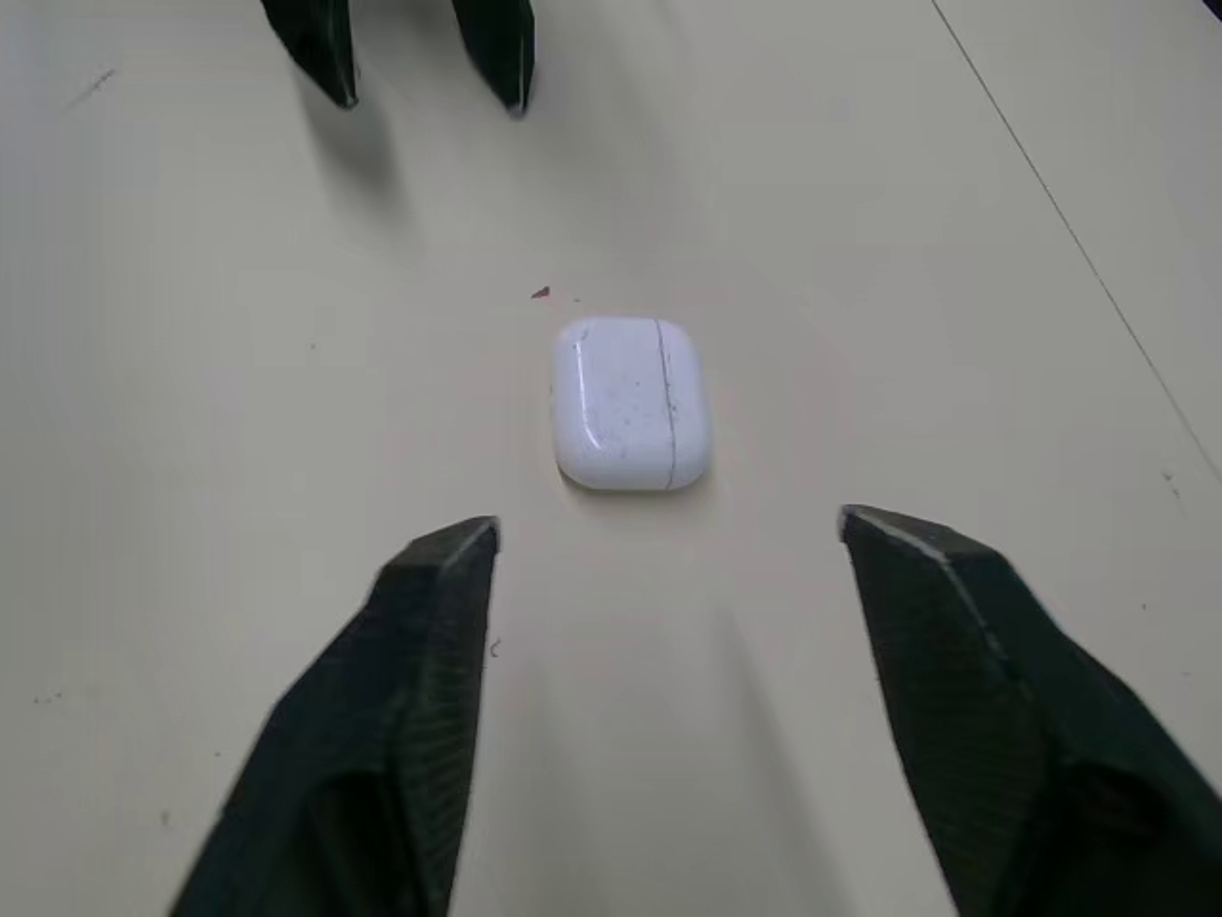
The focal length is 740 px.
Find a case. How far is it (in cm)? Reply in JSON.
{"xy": [632, 400], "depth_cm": 20.9}
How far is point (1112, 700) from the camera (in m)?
0.061
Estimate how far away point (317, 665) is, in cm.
6.6
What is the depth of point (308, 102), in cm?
23.5
